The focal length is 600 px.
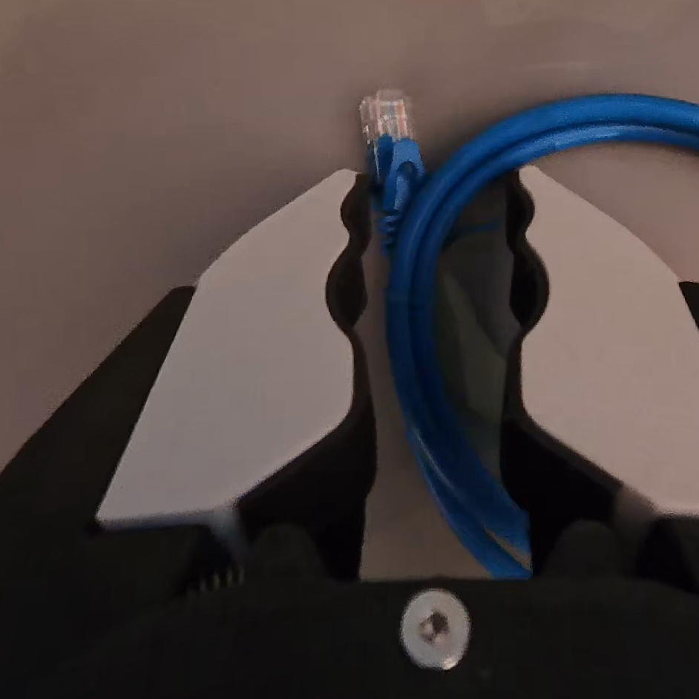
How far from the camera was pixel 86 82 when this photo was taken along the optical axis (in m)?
0.17

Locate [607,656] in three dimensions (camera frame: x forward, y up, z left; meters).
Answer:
(0.053, -0.024, -0.022)

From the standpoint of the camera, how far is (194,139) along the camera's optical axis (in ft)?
0.54

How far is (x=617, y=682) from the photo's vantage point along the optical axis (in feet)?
0.17

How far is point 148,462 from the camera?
0.253ft

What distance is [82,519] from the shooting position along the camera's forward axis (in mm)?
73

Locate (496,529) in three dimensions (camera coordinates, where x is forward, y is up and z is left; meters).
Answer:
(0.147, -0.040, -0.035)

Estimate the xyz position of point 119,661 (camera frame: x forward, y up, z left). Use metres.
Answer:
(0.059, -0.024, 0.017)

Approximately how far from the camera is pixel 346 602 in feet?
0.19

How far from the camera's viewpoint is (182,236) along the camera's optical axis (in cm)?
17.2

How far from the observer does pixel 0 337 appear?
0.20 metres

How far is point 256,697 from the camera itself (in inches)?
2.18
